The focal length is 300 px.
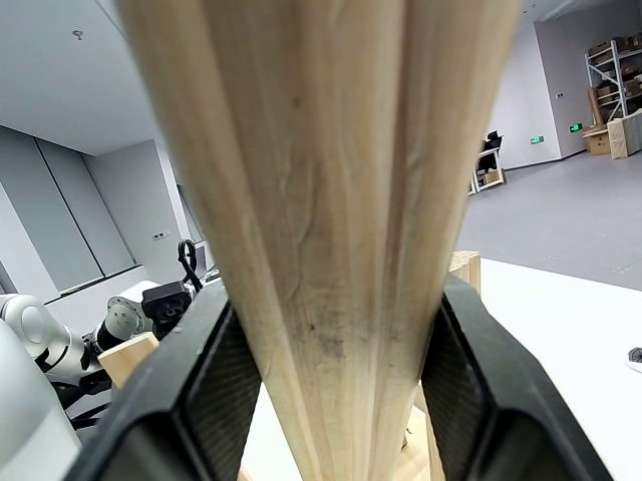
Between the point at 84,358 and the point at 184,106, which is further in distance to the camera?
the point at 84,358

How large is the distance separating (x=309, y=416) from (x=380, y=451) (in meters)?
0.032

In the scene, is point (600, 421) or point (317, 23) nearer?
point (317, 23)

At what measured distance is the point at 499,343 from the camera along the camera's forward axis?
0.058m

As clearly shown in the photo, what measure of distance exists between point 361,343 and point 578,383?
0.422 metres

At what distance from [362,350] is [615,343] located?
19.19 inches

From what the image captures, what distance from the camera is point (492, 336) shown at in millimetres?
59

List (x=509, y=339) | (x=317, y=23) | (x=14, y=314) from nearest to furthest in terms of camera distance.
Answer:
1. (x=317, y=23)
2. (x=509, y=339)
3. (x=14, y=314)

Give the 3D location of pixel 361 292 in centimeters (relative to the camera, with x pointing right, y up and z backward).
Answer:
(0.6, -0.7, -5.8)

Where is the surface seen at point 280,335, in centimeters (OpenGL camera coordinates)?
(-1.1, -1.7, -6.4)

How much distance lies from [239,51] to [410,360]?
0.068 metres

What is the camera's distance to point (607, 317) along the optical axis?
438 millimetres

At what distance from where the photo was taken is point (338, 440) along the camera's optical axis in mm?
89

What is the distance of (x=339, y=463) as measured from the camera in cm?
9.8

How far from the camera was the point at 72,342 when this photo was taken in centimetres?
41.3

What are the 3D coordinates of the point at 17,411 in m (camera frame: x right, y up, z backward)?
(-0.222, -0.110, -0.210)

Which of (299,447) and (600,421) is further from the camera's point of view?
(600,421)

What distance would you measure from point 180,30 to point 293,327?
0.167ft

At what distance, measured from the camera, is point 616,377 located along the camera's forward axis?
1.114 ft

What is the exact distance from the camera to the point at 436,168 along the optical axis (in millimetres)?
49

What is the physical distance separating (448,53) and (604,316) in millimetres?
567

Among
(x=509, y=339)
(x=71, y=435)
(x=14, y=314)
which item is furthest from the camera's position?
(x=14, y=314)

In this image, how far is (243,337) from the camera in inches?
2.79
